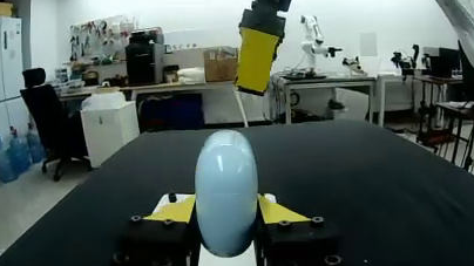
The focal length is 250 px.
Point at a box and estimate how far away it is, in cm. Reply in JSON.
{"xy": [219, 60], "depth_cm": 247.6}
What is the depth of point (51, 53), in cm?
297.7
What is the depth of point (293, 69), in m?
2.663
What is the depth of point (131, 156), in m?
0.522
